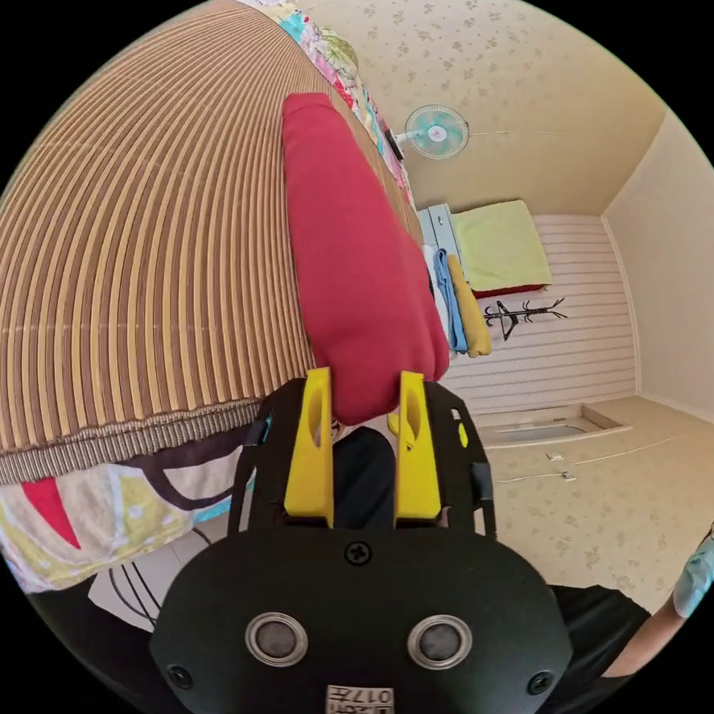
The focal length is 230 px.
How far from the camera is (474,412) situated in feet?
6.736

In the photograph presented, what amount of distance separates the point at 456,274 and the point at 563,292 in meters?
1.876

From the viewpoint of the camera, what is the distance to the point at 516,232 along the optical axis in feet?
4.890

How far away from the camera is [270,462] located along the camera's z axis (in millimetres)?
71

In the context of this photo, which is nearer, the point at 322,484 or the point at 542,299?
the point at 322,484

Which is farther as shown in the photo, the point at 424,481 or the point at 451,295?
the point at 451,295

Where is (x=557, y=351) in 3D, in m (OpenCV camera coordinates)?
(1.841, -0.094, 1.579)

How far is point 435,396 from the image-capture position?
0.328 feet

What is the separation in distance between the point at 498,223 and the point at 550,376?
1.473 meters

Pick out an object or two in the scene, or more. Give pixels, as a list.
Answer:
- striped bamboo mat [139, 264]
- wall fan [435, 131]
- red long sleeve [350, 247]

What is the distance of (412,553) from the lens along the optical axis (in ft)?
0.132

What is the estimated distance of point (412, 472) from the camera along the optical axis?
0.068 m

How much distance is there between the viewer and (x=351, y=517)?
0.854ft

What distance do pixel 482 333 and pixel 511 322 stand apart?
157.1cm

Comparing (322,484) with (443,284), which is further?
(443,284)

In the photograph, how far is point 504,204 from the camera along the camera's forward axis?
149.7 centimetres

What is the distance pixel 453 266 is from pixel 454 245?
135.6cm

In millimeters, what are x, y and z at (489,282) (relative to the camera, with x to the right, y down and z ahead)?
(1120, -660, 1675)
